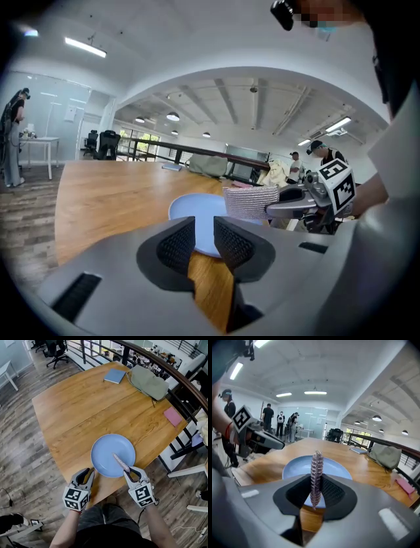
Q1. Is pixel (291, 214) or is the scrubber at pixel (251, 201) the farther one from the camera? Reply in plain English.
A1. Out of pixel (291, 214) and the scrubber at pixel (251, 201), the one further from the camera is the scrubber at pixel (251, 201).

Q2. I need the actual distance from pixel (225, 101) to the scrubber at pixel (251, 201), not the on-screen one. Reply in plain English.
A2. The distance of pixel (225, 101) from the scrubber at pixel (251, 201) is about 4608 millimeters.

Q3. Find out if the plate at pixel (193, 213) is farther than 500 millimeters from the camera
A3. nope

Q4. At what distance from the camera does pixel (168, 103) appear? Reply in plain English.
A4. The camera's distance to pixel (168, 103) comes out to 4089 millimeters.

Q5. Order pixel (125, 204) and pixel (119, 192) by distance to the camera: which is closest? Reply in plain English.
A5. Looking at pixel (125, 204) and pixel (119, 192), the camera sits closer to pixel (125, 204).

